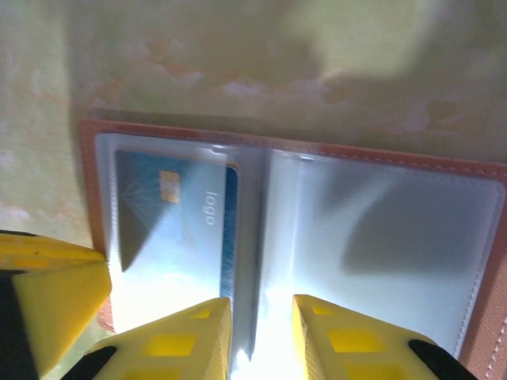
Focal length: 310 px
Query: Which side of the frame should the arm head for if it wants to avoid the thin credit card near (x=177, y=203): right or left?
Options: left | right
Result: right
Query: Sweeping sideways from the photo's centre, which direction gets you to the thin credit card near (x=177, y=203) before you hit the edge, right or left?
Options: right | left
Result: left
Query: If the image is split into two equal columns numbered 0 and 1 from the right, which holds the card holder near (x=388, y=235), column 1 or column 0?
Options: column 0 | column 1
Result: column 0
